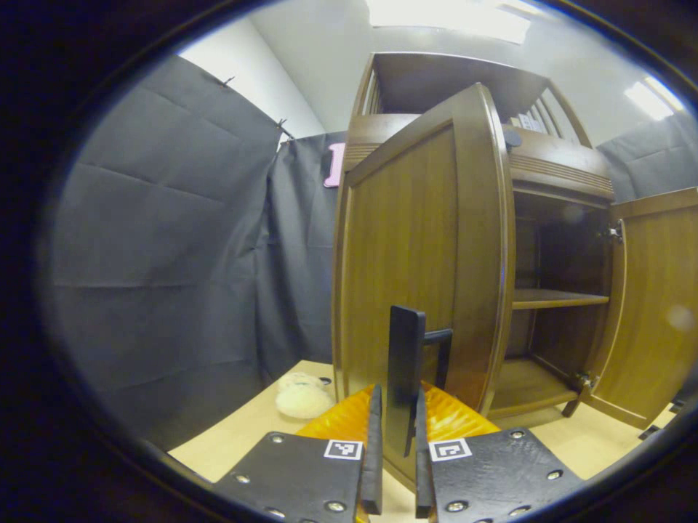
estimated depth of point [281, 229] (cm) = 99.8
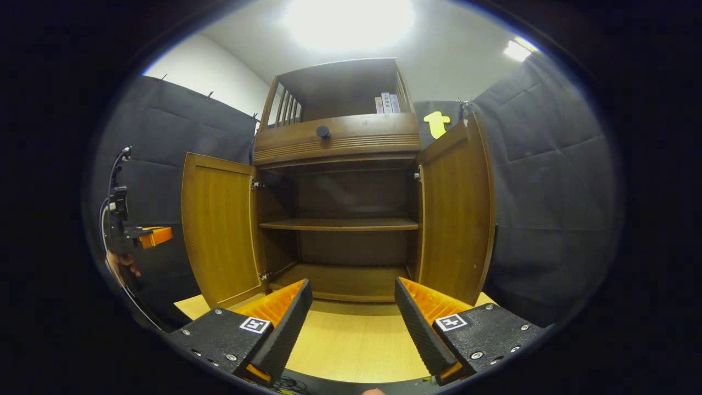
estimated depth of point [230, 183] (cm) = 44.1
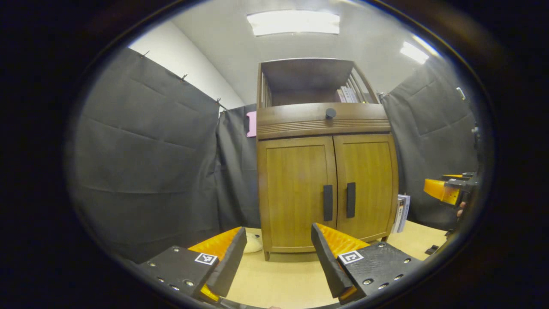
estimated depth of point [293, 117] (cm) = 49.2
